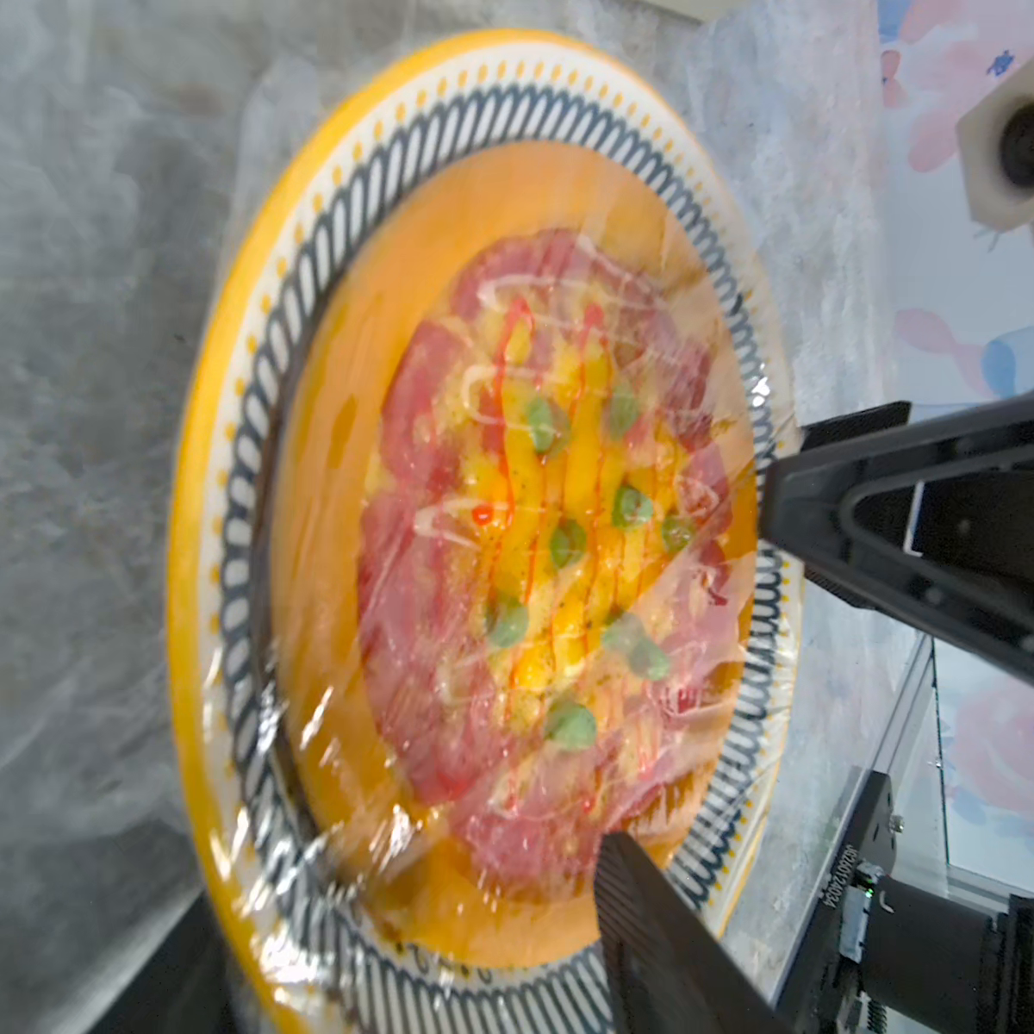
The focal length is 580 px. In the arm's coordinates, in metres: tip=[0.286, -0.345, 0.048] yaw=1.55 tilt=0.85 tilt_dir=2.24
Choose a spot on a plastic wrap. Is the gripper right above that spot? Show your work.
Plastic wrap: pixel (486, 608)
Spot straight below the gripper: (391, 821)
Gap right in the image ≈ 0.022 m
Gap up in the image ≈ 0.035 m
Image right, in the arm's axes = (cos(yaw), sin(yaw)) = (cos(1.55), sin(1.55)) = (0.021, 1.000)
Image up, in the arm's axes = (-sin(yaw), cos(yaw)) = (-1.000, 0.021)
Move = gap right × image right + gap up × image up = 0.022 × (0.021, 1.000) + 0.035 × (-1.000, 0.021) = (-0.035, 0.023) m
Target = tip + move = (0.286, -0.345) + (-0.035, 0.023) = (0.251, -0.322) m
Distance to move = √((-0.035)² + 0.023²) = 0.042 m
Lined up (within 0.02 m)? 0.042 ≥ 0.02, so no
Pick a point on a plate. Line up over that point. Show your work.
Plate: pixel (486, 91)
Spot straight below the gripper: (391, 821)
Gap right in the image ≈ 0.012 m
Gap up in the image ≈ 0.127 m
Image right, in the arm's axes = (cos(yaw), sin(yaw)) = (cos(1.55), sin(1.55)) = (0.021, 1.000)
Image up, in the arm's axes = (-sin(yaw), cos(yaw)) = (-1.000, 0.021)
Move = gap right × image right + gap up × image up = 0.012 × (0.021, 1.000) + 0.127 × (-1.000, 0.021) = (-0.127, 0.015) m
Target = tip + move = (0.286, -0.345) + (-0.127, 0.015) = (0.159, -0.330) m
Distance to move = √((-0.127)² + 0.015²) = 0.128 m
Already lined up (within 0.02 m)? 0.128 ≥ 0.02, so no
